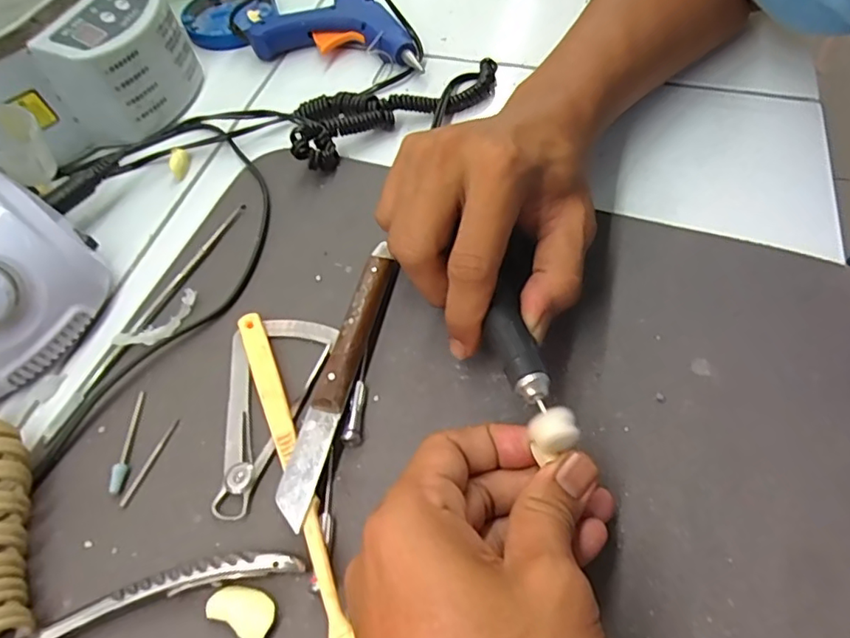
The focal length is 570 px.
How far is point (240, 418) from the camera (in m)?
0.278
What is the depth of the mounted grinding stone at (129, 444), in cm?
27.5
